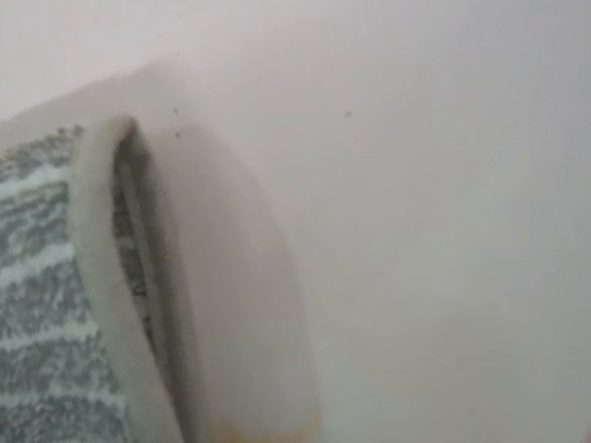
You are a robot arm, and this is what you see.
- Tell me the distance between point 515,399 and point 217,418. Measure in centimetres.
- roughly 5.3 cm
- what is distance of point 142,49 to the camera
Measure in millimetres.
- Roughly 102 mm from the viewpoint.
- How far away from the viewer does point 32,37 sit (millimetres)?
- 107 mm, roughly.
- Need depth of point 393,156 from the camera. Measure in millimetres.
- 93 mm or so.
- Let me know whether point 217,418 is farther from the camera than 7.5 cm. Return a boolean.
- true
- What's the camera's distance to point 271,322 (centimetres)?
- Depth: 9.9 cm.
